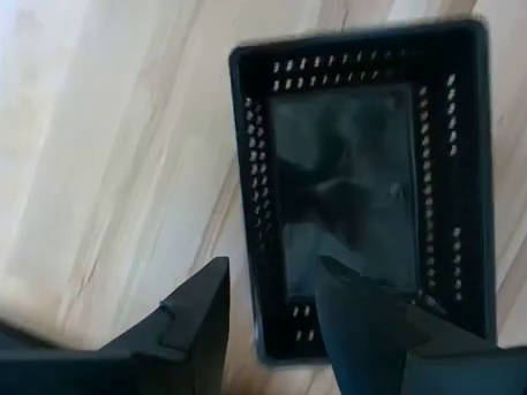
[request] distance from fingertips to the black basket at 409,70?
a) 107.1 centimeters
b) 15.9 centimeters
c) 30.1 centimeters
d) 56.8 centimeters
[reply] b)
